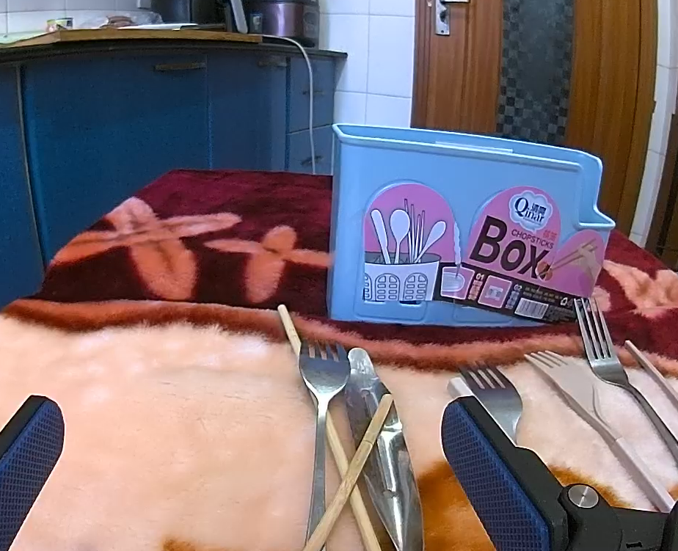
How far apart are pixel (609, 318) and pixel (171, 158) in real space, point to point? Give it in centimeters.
Looks like 83.7 centimeters.

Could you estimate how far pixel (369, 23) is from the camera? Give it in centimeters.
Somewhere near 144.6 centimeters.

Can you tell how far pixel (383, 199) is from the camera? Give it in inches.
Somewhere near 9.3 inches.

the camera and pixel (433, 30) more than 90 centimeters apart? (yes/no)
Yes

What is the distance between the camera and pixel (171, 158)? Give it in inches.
I'd estimate 34.1 inches.

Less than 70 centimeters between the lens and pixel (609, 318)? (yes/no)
Yes

